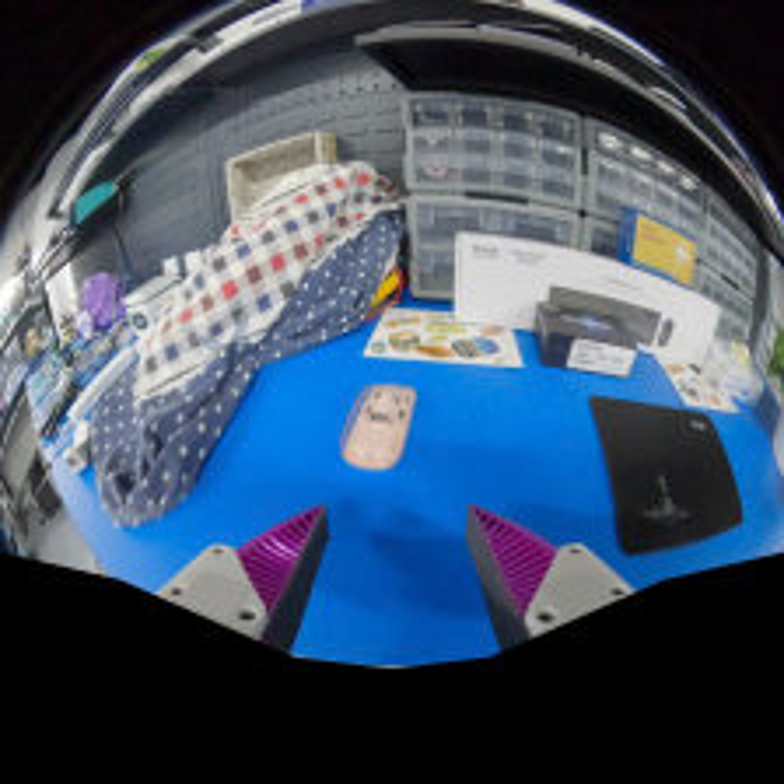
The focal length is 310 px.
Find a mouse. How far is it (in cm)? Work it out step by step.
Position in the image: (376, 428)
Endpoints: (347, 418), (408, 434)
Size in the image = sqrt((408 - 347)**2 + (434 - 418)**2) = 63 px
Real size ~ 6.2 cm
Distance = focal length * real size / size in the image = 310 * 6.2 / 63 = 30.5 cm
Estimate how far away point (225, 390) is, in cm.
32.9
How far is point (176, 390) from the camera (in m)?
0.310
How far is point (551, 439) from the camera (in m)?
0.277
